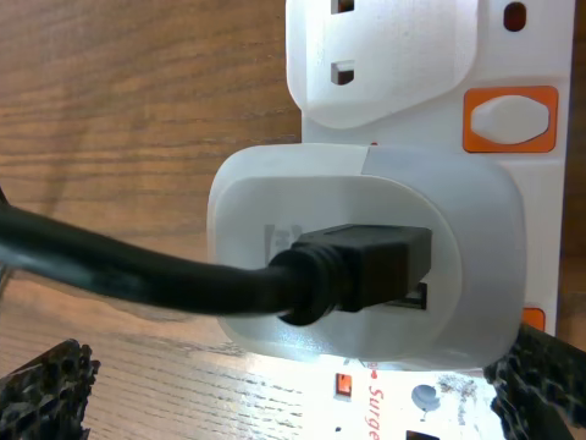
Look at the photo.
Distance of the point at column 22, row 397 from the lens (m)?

In camera coordinates, the point at column 22, row 397 has a depth of 0.070 m.

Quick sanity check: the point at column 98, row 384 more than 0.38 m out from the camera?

no

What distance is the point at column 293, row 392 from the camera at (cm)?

The distance between the lens and the point at column 293, row 392 is 15.4 cm.

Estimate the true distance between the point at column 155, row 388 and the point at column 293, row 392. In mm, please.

The point at column 155, row 388 and the point at column 293, row 392 sit about 70 mm from each other.

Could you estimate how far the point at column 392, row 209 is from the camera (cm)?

The point at column 392, row 209 is at a depth of 7.4 cm.

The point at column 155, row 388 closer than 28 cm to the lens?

yes

